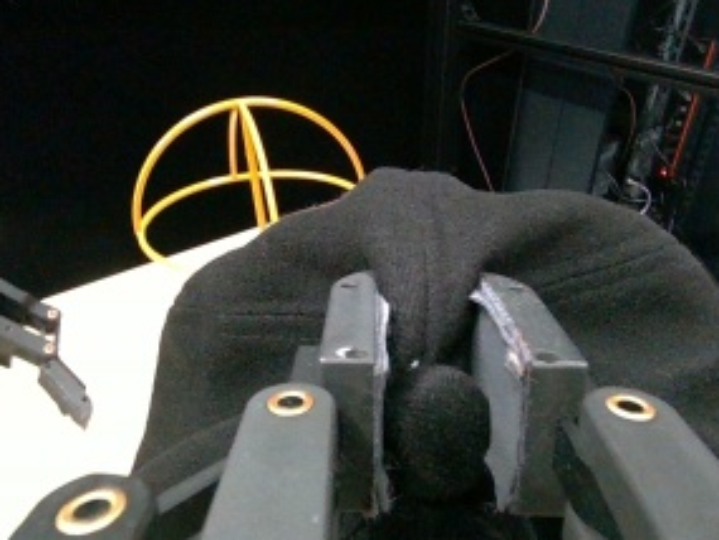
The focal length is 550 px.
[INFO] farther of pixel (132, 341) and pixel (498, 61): pixel (498, 61)
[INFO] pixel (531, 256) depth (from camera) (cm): 13
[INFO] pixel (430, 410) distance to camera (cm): 9
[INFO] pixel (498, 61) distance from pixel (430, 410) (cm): 151
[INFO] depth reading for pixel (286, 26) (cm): 126
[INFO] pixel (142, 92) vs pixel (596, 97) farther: pixel (596, 97)
